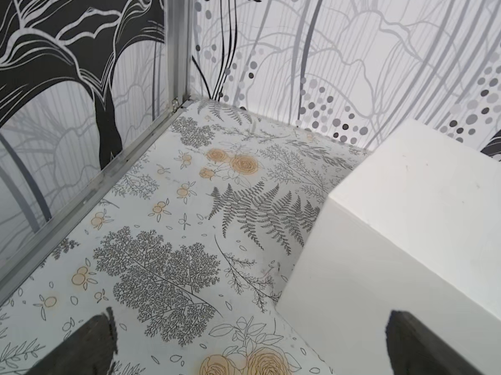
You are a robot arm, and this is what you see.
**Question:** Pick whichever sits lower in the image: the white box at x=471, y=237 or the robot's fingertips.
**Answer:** the robot's fingertips

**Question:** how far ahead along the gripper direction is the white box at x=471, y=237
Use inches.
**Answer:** roughly 2.5 inches

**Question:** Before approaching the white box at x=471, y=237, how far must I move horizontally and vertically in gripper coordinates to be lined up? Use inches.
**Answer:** 5.1 inches to the right, then 0.8 inches down

